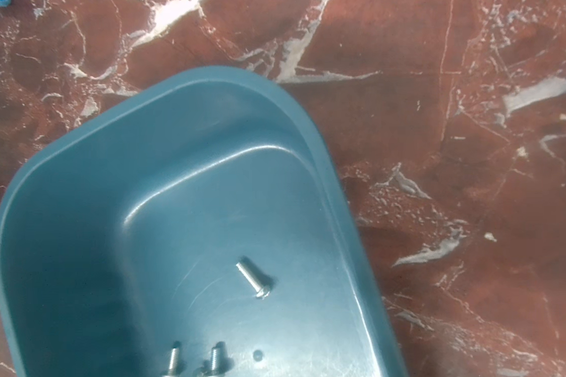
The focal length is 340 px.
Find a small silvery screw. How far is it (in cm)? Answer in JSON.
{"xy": [258, 283], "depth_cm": 19.1}
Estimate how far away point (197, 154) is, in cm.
19.3
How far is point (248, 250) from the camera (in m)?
0.19
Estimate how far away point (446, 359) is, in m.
0.17
